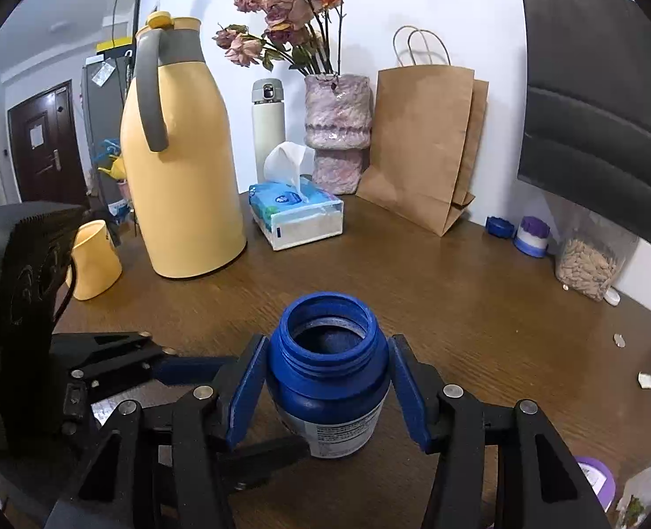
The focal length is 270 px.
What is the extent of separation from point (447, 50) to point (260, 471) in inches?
21.98

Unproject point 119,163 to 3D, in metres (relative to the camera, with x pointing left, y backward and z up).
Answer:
(1.625, -1.574, 0.800)

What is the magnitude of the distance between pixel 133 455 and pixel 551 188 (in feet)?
1.309

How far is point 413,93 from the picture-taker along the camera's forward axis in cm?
35.7

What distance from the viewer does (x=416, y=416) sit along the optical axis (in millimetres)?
71

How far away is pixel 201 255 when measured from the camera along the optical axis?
290mm

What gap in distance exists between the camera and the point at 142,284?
288 millimetres

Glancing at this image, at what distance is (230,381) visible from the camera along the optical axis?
0.269 ft

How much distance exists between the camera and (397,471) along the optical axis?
0.129 meters

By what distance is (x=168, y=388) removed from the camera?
0.580 feet

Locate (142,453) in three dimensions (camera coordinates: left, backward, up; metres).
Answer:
(0.052, -0.050, -0.053)

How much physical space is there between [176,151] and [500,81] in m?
0.466

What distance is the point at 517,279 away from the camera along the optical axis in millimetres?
290

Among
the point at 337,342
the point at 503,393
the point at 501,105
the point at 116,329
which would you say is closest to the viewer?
the point at 337,342

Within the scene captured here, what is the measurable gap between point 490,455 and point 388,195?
0.405 meters

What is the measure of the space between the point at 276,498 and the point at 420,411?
4.79 inches

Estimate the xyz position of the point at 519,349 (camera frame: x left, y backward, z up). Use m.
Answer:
(-0.184, -0.200, -0.080)

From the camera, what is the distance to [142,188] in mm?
234

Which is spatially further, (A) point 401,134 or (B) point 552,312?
(A) point 401,134

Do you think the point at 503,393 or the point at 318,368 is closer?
the point at 318,368

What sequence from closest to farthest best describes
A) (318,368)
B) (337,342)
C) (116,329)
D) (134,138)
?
(318,368)
(337,342)
(134,138)
(116,329)

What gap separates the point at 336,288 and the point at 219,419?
222 mm
